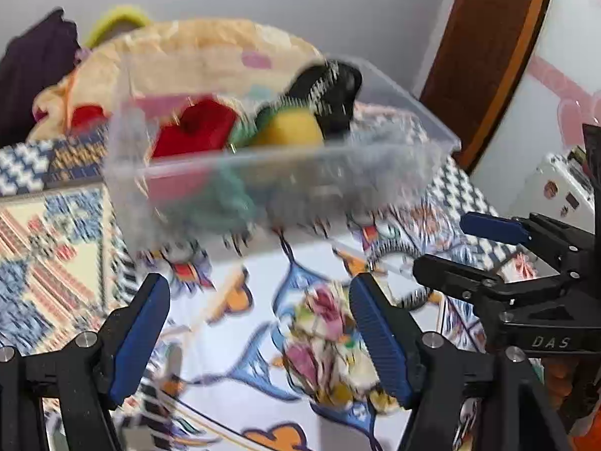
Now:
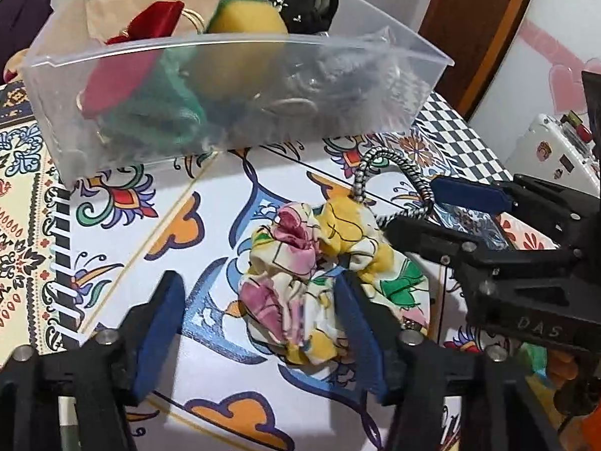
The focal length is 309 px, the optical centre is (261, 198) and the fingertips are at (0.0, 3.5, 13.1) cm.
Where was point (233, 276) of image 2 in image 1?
[276, 337]
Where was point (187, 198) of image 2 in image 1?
[238, 274]
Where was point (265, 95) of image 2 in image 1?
[300, 183]
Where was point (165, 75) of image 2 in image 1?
[221, 176]
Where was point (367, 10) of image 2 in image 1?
[388, 88]
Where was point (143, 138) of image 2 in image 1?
[198, 221]
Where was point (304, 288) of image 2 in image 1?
[334, 350]
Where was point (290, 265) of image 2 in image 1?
[325, 333]
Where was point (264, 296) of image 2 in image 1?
[304, 355]
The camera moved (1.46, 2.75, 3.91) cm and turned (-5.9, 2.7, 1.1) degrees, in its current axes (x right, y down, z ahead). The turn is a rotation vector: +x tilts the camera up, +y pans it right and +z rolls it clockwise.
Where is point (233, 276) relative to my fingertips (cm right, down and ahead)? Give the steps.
Match in image 1: (276, 337)
Lens distortion: too large to triangulate
Depth ≈ 13.3 cm
Right of the camera = (x − centre x) × depth / focal length = (233 − 261) × 13.3 / 309 = -1.2 cm
Down from the camera = (y − centre y) × depth / focal length = (276 − 198) × 13.3 / 309 = 3.4 cm
Offset = (right, down, depth) − fingertips = (-1.2, 3.4, 13.3) − (0.0, 3.5, 13.1) = (-1.2, -0.1, 0.2) cm
If I closed now, would that point be between the fingertips? yes
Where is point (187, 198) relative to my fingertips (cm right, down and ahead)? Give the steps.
Match in image 1: (238, 274)
Lens distortion: small
With the camera's turn undone = (238, 274) rotated by (5.9, -2.7, -1.1) degrees = (225, 242)
Shift in y = 242 − 198 = 44 px
Pixels from centre = 242 − 198 = 44 px
Depth = (focal length × move down − pixels from centre × move ahead) / shift = (309 × 2.75 − 44 × 3.91) / 44 = (849.75 − 172.04) / 44 = 677.71 / 44 = 15.4 cm
Right of the camera = (x − centre x) × depth / focal length = (187 − 261) × 15.4 / 309 = -3.7 cm
Down from the camera = (y − centre y) × depth / focal length = (198 − 198) × 15.4 / 309 = 0.0 cm
Offset = (right, down, depth) − fingertips = (-3.7, 0.0, 15.4) − (0.0, 3.5, 13.1) = (-3.7, -3.5, 2.3) cm
If I closed now, would that point be between the fingertips? no
